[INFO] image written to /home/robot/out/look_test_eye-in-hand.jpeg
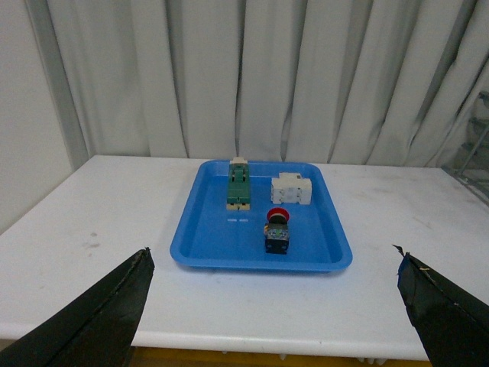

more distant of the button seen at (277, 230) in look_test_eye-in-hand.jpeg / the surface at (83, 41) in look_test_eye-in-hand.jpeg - The surface at (83, 41) in look_test_eye-in-hand.jpeg.
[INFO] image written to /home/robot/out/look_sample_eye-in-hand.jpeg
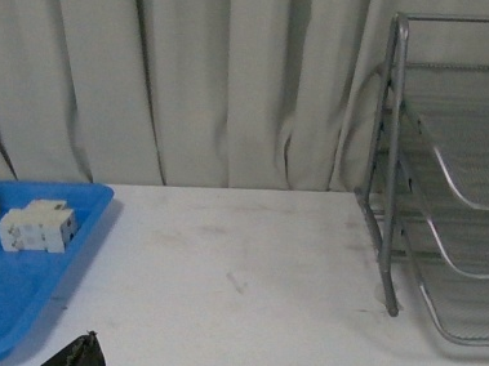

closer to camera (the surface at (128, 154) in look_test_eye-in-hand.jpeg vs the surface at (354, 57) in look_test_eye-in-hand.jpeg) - The surface at (354, 57) in look_test_eye-in-hand.jpeg.
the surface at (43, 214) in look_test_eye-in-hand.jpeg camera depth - 553 mm.
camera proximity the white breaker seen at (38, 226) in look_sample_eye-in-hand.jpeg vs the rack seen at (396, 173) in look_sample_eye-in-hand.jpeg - The rack.
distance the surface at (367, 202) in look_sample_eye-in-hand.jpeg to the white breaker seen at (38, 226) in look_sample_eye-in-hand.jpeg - 412 mm.
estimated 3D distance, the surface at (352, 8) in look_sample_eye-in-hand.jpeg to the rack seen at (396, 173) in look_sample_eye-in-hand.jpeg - 218 mm.
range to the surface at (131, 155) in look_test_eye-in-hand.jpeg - 760 mm.
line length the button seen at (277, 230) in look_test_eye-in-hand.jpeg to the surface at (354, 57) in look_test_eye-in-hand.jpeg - 389 mm.
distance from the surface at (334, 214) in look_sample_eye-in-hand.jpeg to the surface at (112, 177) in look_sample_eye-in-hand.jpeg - 321 mm.
